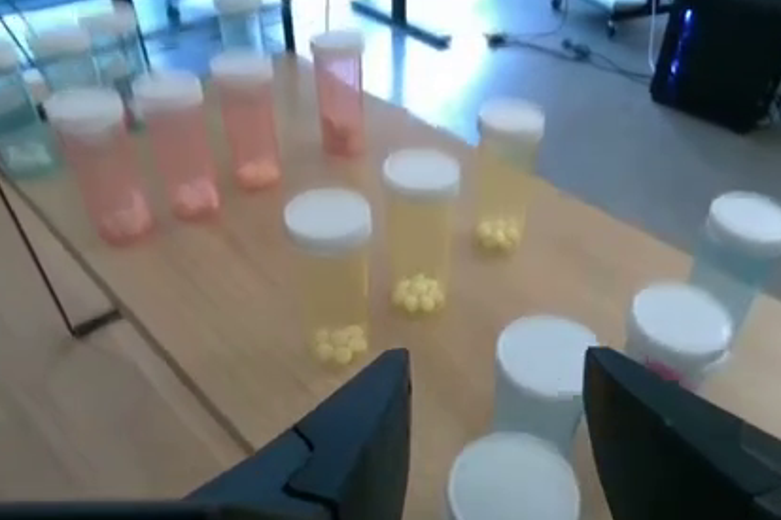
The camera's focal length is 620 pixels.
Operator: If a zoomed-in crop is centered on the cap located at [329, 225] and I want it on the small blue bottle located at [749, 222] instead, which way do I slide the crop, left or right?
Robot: right
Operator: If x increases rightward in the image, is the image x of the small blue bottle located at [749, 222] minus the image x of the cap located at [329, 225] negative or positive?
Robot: positive
